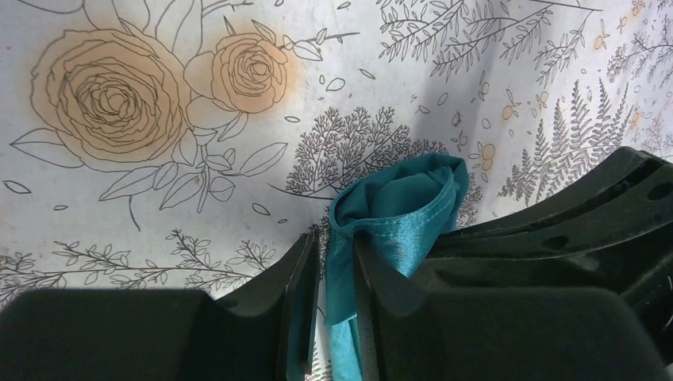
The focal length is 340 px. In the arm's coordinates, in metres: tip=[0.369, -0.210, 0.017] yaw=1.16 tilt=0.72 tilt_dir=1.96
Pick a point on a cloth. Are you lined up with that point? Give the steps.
Cloth: pixel (400, 204)
Where the gripper would land, going straight down: (333, 237)
Offset right in the picture ≈ 0.019 m
Offset up in the picture ≈ 0.020 m
Picture right, in the arm's axes = (cos(yaw), sin(yaw)) = (cos(1.16), sin(1.16)) = (0.399, 0.917)
Picture up, in the arm's axes = (-sin(yaw), cos(yaw)) = (-0.917, 0.399)
Move = offset right * picture right + offset up * picture up = 0.019 * (0.399, 0.917) + 0.020 * (-0.917, 0.399) = (-0.011, 0.025) m
New position = tip + move = (0.369, -0.210) + (-0.011, 0.025) = (0.358, -0.185) m
Length of the move = sqrt((-0.011)^2 + 0.025^2) = 0.027 m
Lined up (within 0.02 m)? 0.027 >= 0.02, so no
